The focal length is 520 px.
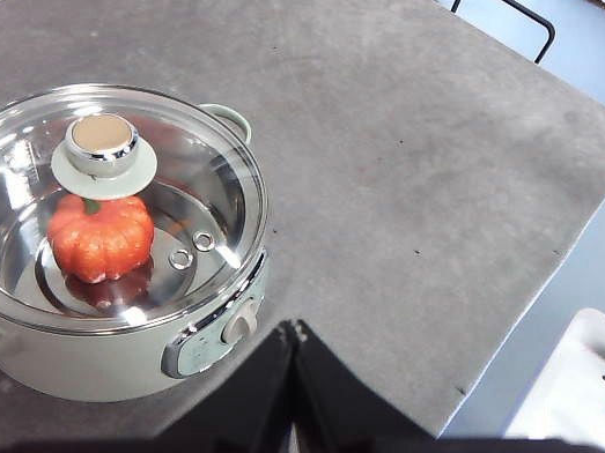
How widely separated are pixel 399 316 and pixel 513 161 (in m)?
0.321

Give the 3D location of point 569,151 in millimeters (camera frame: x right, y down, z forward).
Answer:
(381, -106, 762)

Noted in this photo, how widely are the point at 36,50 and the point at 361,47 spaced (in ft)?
1.545

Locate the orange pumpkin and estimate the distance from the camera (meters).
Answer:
[101,238], 0.406 meters

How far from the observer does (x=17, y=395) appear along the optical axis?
0.432 m

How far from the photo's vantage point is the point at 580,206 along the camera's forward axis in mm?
692

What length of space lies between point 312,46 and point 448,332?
1.623 feet

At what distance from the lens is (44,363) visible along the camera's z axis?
0.367 metres

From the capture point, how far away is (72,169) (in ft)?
1.187

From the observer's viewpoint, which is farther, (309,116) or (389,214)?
(309,116)

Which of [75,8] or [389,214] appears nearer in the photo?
[389,214]

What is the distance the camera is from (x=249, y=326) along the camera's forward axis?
40.6 cm

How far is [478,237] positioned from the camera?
2.063 feet

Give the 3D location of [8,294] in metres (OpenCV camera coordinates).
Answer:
(-0.190, 0.044, 0.337)

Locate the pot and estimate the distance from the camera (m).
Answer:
[87, 347], 0.343 m

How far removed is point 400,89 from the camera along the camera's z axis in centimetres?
78.8

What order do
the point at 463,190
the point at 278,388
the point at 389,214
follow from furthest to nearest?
the point at 463,190 > the point at 389,214 > the point at 278,388

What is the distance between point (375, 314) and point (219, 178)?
212 mm

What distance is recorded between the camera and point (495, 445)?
0.056 m
